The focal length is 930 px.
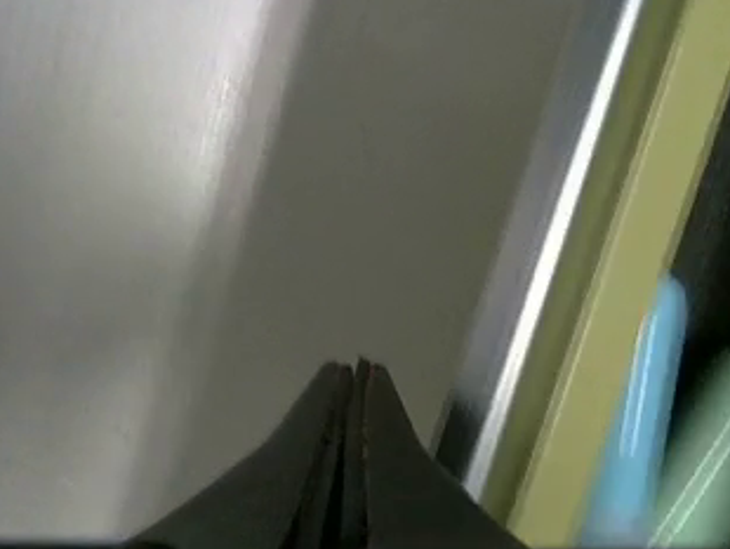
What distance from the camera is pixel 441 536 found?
8.1 centimetres

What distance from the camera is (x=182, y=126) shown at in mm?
245

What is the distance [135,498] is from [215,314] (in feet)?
0.185

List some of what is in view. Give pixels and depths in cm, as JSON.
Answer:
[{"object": "open drawer", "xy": [712, 57], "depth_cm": 11.7}]

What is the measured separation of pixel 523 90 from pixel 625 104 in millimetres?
150

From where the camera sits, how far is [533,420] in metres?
0.125

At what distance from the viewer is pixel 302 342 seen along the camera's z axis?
26.2cm

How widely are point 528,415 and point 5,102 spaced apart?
169 mm

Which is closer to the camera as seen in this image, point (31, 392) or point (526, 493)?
point (526, 493)

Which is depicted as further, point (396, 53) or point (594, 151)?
point (396, 53)

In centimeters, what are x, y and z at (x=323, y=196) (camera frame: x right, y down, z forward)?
(-1.1, -2.1, 25.7)

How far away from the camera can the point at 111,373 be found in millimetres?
251

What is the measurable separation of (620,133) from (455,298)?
0.153 m

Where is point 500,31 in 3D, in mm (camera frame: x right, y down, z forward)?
(38, -69, 261)

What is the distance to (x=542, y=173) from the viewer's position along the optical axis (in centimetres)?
12.8

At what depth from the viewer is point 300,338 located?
0.859ft

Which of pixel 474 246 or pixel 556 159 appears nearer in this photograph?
pixel 556 159

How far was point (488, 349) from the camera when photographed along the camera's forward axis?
130 millimetres
